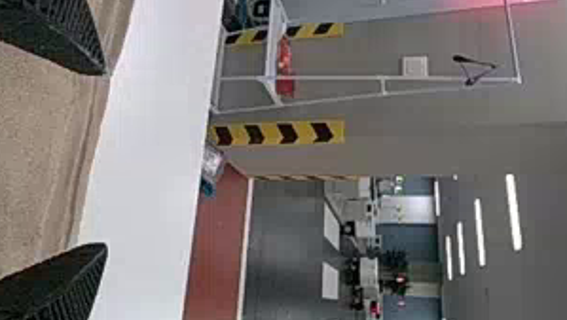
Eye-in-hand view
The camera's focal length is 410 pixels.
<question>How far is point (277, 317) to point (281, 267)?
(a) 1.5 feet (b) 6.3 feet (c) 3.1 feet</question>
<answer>a</answer>
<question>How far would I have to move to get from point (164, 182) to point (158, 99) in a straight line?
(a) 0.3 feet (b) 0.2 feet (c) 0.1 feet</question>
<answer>a</answer>
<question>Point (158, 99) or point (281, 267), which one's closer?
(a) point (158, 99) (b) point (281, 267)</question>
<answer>a</answer>
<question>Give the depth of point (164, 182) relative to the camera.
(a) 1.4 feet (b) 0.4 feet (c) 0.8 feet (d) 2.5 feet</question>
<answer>a</answer>
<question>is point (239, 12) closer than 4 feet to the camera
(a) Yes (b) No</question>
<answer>b</answer>
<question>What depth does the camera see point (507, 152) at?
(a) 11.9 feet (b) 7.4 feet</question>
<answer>b</answer>
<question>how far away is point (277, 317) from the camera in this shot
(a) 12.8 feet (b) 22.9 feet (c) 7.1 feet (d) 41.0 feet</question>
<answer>a</answer>
